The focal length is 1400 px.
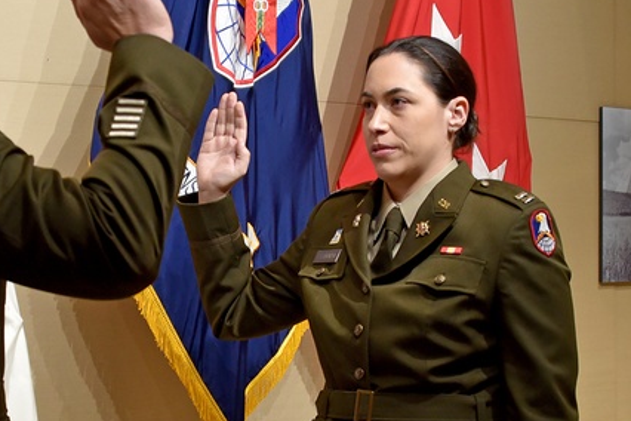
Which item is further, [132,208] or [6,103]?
[6,103]

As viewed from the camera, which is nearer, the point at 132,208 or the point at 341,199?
the point at 132,208

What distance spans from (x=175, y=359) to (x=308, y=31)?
86 cm

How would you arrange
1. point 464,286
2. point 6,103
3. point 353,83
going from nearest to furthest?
point 464,286 < point 6,103 < point 353,83

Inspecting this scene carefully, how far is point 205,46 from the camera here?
3165 millimetres

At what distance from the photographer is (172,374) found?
3.39 metres

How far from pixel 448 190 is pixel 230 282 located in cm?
46

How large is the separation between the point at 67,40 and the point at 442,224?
1.11m

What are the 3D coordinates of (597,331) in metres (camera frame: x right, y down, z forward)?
(0.90, 0.39, 4.60)

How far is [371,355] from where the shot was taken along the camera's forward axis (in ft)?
8.12

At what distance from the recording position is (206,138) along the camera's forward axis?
2.66 m

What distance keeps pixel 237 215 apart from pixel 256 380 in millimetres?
476

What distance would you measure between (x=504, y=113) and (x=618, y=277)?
113 cm

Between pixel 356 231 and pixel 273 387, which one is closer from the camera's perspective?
pixel 356 231

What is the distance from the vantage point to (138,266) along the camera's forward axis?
1378 mm

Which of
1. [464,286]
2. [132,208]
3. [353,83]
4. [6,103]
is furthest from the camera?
[353,83]

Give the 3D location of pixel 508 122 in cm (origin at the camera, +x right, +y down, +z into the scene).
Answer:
(51, -23, 377)

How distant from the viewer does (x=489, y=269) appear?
2.45 meters

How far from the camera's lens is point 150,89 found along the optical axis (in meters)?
1.46

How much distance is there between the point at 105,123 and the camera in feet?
4.79

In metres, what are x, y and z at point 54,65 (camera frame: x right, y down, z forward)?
(-0.59, -0.33, 3.15)

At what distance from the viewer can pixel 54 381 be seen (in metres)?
3.14

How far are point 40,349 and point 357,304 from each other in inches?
36.7
